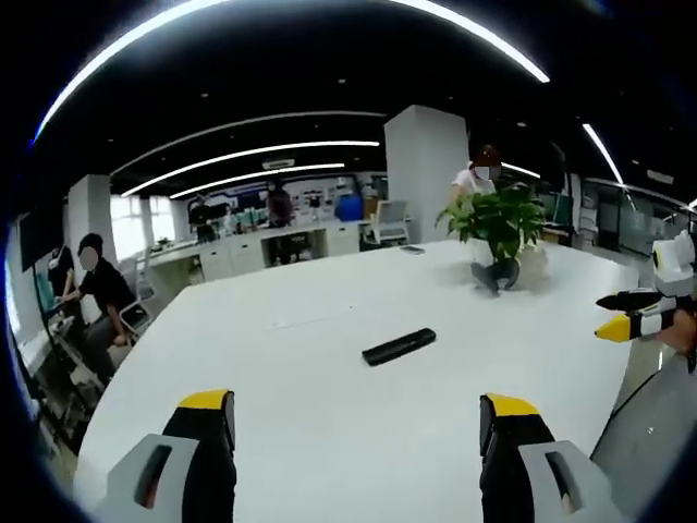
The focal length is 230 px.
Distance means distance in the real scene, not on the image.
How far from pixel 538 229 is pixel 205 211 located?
3.823 meters

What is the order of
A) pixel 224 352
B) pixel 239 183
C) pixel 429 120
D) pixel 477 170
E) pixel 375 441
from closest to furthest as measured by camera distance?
pixel 375 441, pixel 224 352, pixel 477 170, pixel 429 120, pixel 239 183

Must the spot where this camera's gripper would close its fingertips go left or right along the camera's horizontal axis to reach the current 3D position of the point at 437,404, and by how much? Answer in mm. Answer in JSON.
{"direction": "right", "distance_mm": 113}

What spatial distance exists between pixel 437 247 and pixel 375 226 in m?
1.615

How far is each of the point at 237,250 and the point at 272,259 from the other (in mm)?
605

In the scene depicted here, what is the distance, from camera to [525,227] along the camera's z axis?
573 millimetres

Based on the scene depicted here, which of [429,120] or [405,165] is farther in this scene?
[405,165]

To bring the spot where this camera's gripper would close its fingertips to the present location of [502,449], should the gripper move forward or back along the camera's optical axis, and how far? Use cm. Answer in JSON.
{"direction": "back", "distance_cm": 7.2}

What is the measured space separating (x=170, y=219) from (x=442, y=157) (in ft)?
16.519

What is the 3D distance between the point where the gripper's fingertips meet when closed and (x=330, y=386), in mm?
248

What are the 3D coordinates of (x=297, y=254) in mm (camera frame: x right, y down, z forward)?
(-792, -313, 2896)

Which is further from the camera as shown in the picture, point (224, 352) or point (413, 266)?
point (413, 266)

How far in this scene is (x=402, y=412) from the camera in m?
0.275

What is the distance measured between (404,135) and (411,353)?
121.71 inches

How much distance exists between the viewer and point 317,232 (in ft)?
9.035

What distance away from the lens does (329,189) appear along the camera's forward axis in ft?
14.978

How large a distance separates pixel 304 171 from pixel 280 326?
15.747 ft

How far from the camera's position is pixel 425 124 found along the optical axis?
7.729 ft

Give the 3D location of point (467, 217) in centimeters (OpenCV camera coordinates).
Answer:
(35.3, -19.9, 67.4)

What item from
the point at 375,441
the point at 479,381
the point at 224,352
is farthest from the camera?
the point at 224,352

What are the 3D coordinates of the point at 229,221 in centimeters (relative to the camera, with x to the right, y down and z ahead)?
(-193.4, -84.7, 296.8)

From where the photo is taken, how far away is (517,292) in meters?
0.567

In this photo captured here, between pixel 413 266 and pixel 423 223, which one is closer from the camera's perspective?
pixel 413 266

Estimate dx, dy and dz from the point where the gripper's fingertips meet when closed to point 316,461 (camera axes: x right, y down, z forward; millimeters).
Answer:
(-49, 168, 84)

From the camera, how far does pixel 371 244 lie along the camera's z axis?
277.5cm

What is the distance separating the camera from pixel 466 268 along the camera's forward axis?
0.798 metres

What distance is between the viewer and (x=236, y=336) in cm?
48.6
